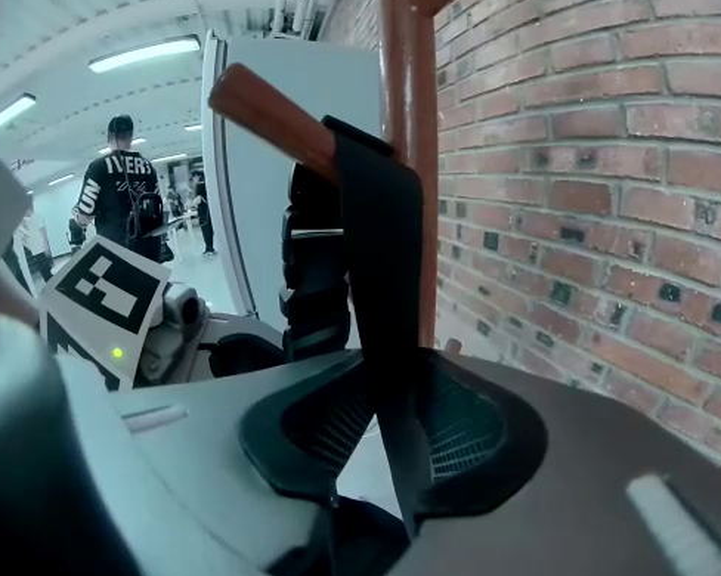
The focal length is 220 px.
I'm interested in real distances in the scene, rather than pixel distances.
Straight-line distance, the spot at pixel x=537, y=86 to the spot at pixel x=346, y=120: 0.524m.
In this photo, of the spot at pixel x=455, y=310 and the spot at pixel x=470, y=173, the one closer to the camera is the spot at pixel x=470, y=173.
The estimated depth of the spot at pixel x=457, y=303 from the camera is 0.608m.
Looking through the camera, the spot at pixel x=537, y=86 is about 0.202m away.
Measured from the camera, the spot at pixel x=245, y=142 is 0.506m away.
